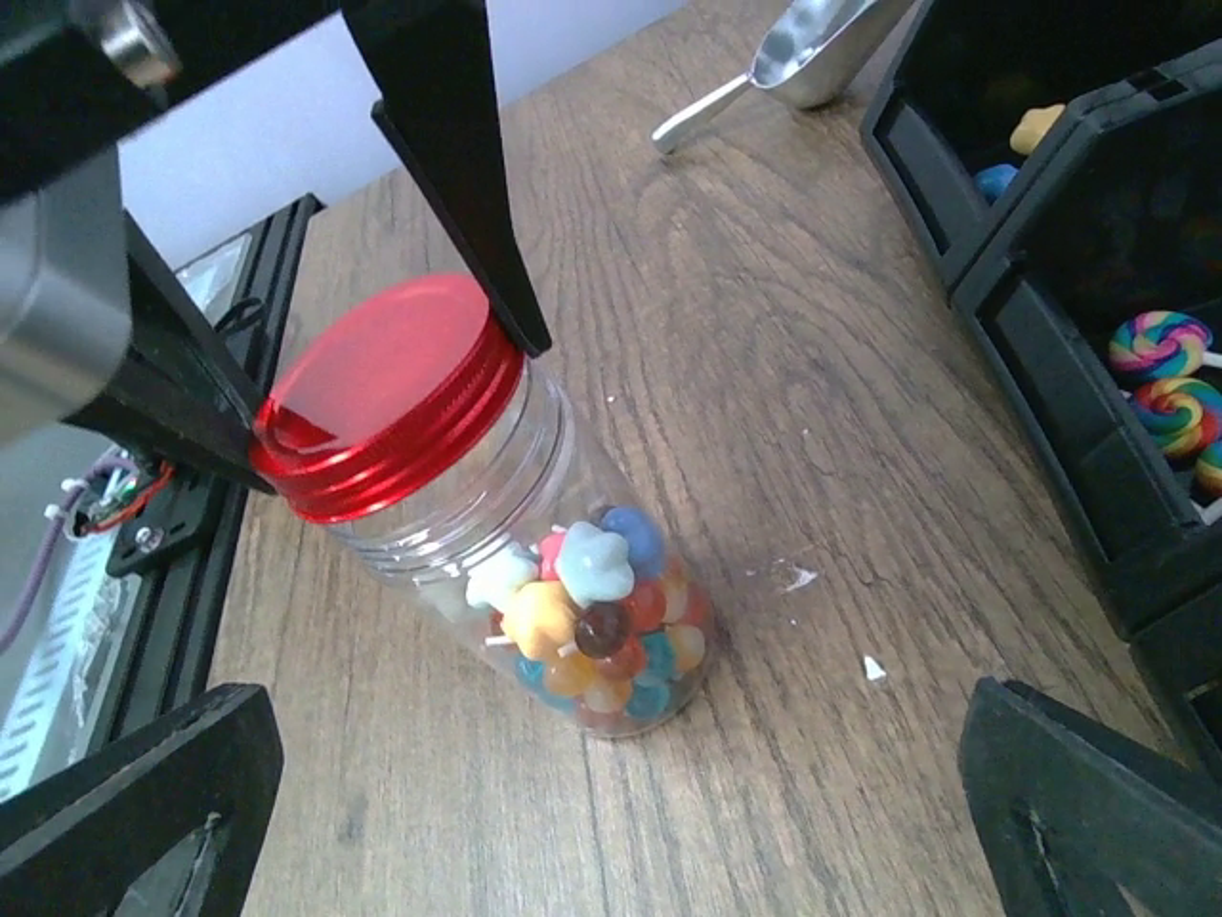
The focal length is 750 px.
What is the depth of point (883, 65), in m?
0.399
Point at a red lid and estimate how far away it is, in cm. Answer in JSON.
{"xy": [401, 386], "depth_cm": 14.9}
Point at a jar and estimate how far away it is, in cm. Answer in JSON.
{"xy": [413, 438], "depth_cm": 14.0}
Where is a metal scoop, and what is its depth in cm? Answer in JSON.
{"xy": [825, 39], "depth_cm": 38.2}
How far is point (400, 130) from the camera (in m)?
0.115
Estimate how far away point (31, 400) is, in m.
0.064
